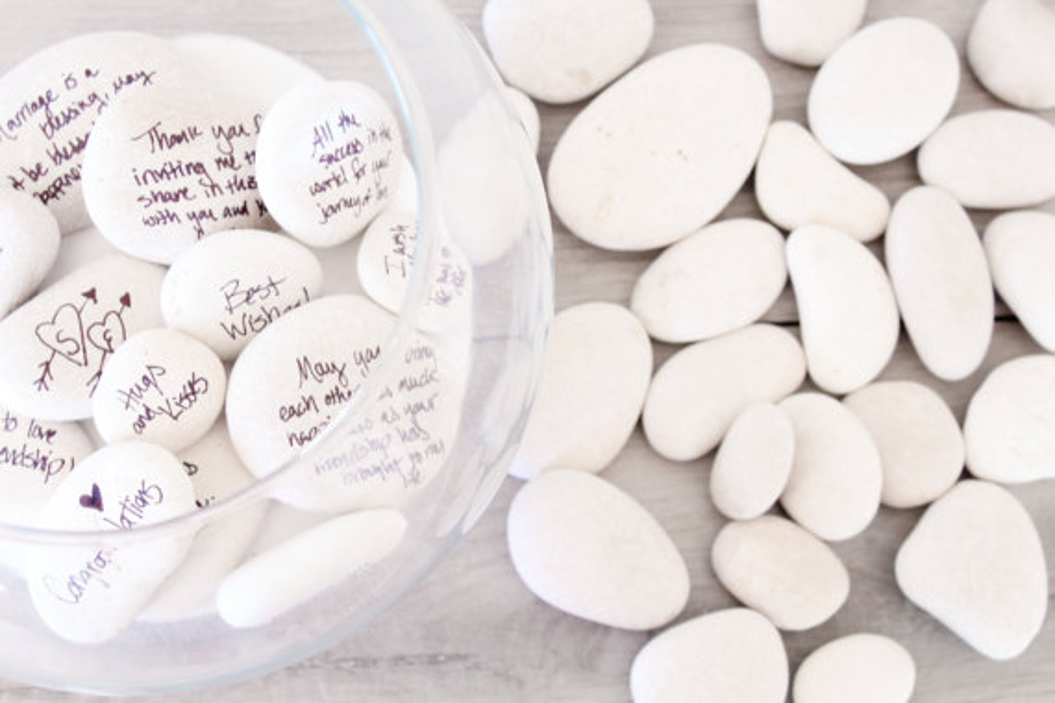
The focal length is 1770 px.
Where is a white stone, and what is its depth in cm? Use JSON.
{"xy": [317, 394], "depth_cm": 45.3}
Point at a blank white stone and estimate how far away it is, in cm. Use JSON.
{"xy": [661, 148], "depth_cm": 54.2}
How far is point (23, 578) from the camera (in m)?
0.46
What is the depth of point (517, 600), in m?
0.53
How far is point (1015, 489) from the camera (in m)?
0.55
